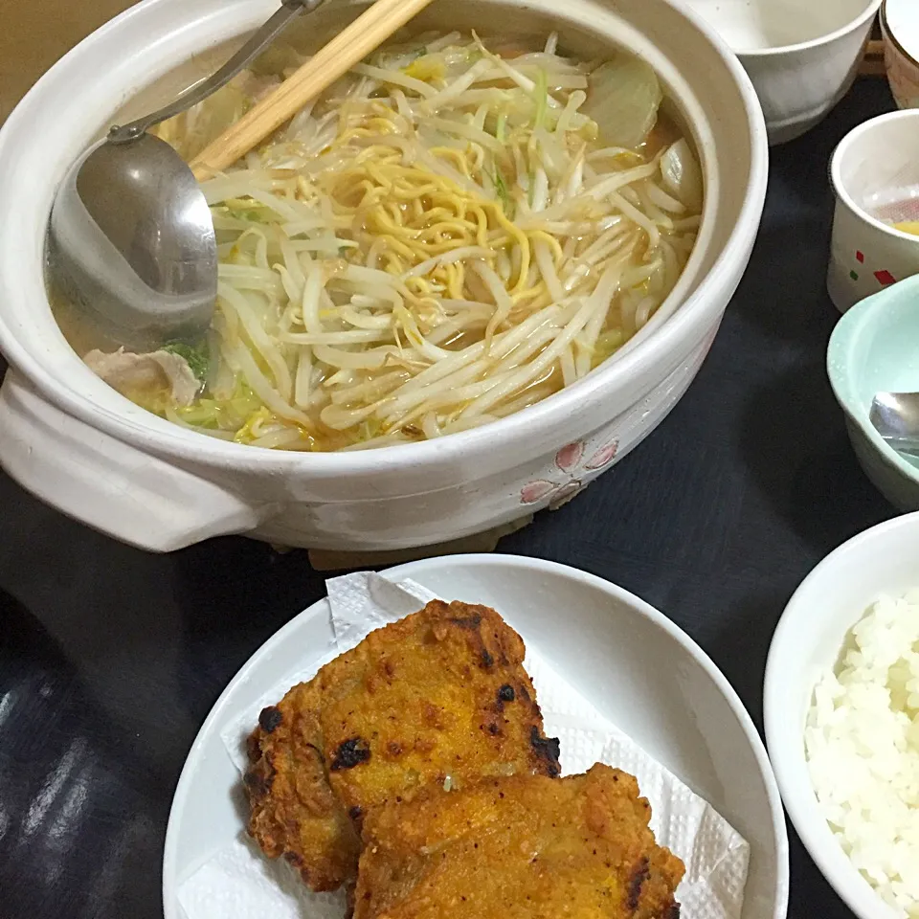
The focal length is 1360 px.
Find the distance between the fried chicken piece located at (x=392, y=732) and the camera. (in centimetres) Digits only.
42.8

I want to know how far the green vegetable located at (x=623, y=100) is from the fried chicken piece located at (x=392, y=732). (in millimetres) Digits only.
259

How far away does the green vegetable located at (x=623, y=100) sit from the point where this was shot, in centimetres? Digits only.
52.4

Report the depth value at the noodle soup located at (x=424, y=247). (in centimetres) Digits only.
50.3

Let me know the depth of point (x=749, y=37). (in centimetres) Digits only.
66.2

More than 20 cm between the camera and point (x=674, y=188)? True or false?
True

